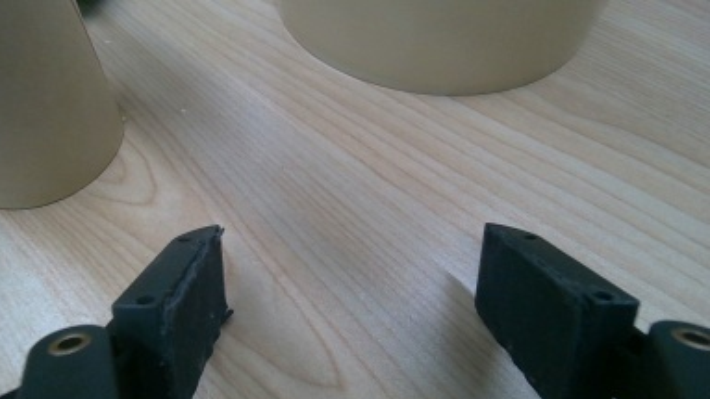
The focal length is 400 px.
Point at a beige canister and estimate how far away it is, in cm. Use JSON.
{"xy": [442, 36], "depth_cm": 12.6}
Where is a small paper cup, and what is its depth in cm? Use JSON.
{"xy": [8, 102], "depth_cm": 9.4}
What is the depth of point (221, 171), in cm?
12.8
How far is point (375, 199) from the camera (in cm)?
12.3
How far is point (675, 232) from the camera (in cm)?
11.7
